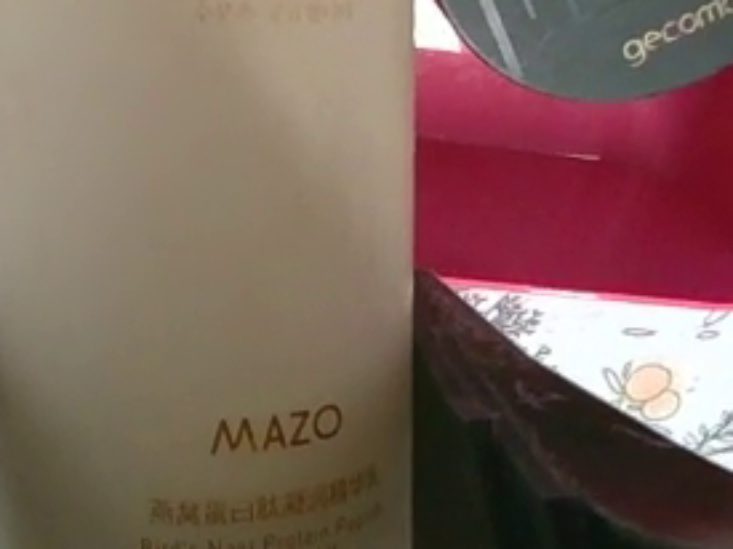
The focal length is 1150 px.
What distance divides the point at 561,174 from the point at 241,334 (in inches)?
4.68

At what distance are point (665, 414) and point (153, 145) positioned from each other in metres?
0.191

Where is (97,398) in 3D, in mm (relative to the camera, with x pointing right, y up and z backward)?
(-24, -11, -99)

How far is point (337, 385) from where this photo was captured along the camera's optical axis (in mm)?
105

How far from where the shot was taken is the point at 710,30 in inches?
6.70

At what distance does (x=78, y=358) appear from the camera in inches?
3.90

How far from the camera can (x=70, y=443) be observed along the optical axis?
0.333 ft

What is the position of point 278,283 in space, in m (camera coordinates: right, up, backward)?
(-0.008, -0.001, -0.099)

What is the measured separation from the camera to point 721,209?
0.199 metres

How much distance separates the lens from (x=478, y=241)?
183 millimetres

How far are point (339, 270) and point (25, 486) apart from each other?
0.035m

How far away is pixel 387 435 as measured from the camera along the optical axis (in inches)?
4.44

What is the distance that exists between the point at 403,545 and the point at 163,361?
0.117ft

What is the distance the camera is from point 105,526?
0.336 feet

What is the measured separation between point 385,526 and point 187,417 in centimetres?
2.6

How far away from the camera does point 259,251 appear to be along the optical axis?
0.097 m

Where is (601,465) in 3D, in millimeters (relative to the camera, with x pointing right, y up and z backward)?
(16, -13, -85)

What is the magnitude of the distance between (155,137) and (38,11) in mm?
15
